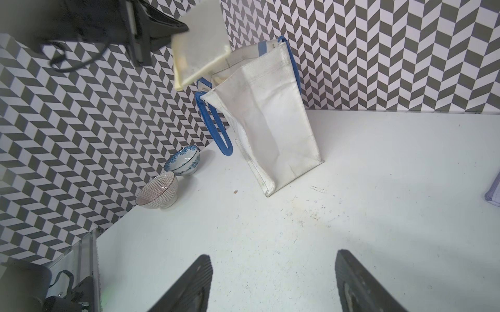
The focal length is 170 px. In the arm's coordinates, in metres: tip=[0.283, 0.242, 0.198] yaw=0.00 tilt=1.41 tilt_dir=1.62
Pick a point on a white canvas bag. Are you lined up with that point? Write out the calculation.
White canvas bag: at (270, 129)
Spot straight below the gripper: below the image
Offset right in the image ≈ -0.003 m
Offset up in the image ≈ 0.252 m
Image right, in the arm's axes = (cos(yaw), sin(yaw)) = (cos(0.00), sin(0.00)) = (1.000, 0.000)
Image up, in the arm's axes = (-sin(yaw), cos(yaw)) = (0.000, 1.000)
Move = offset right * image right + offset up * image up = -0.003 * (1.000, 0.000) + 0.252 * (0.000, 1.000) = (-0.003, 0.252) m
New position = tip + move = (0.283, 0.242) + (-0.003, 0.252) = (0.280, 0.494) m
Distance to move = sqrt((-0.003)^2 + 0.252^2) = 0.252 m
Lined up (within 0.02 m)? 0.252 >= 0.02, so no
